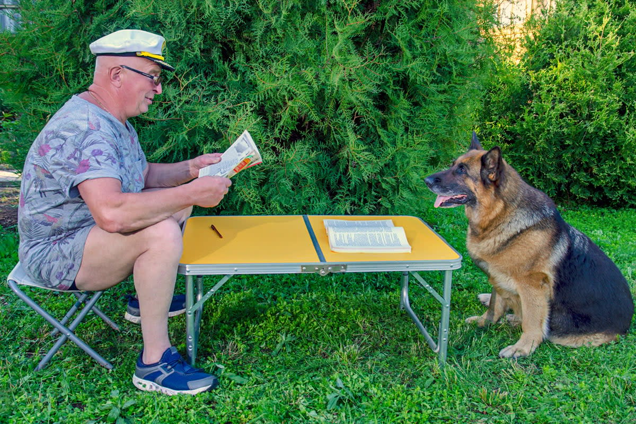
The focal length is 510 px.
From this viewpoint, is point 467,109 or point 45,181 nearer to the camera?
point 45,181

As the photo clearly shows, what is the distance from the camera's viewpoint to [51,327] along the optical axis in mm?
3848

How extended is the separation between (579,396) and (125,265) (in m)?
2.83

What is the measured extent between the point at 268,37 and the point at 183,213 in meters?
1.64

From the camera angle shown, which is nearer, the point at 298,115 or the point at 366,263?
the point at 366,263

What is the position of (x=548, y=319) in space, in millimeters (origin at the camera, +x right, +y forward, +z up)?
(1635, 3600, -760)

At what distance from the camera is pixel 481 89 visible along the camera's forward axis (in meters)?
5.07

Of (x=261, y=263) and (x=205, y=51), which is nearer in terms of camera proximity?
(x=261, y=263)

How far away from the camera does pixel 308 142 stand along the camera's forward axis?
181 inches

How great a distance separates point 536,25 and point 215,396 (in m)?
6.68

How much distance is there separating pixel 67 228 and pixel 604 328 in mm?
3642

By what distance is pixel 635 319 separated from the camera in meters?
4.05

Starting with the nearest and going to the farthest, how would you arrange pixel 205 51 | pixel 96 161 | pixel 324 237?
pixel 96 161
pixel 324 237
pixel 205 51

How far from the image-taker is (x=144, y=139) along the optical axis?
4.38 m

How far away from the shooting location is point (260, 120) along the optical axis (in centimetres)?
441

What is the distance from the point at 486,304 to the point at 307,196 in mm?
1858

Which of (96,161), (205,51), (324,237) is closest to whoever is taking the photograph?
(96,161)

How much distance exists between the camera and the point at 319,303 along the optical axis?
4.43 metres

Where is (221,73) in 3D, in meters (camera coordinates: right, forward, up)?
(-0.83, 4.40, 1.20)

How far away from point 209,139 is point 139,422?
7.67 feet

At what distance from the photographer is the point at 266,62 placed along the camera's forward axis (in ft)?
14.2

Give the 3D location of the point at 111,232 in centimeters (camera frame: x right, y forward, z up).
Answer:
(-113, 277, -11)

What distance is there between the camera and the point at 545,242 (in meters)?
3.53
